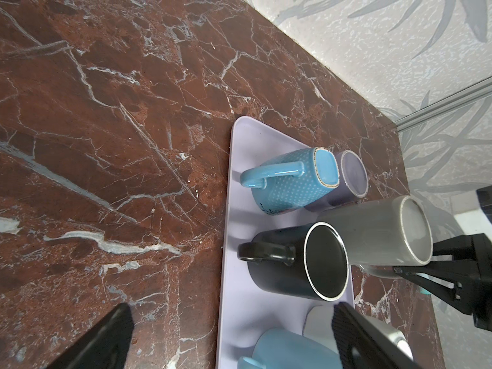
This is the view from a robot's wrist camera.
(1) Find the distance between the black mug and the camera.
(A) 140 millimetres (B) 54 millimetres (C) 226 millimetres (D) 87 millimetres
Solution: (C) 226 millimetres
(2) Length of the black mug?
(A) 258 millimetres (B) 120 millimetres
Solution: (B) 120 millimetres
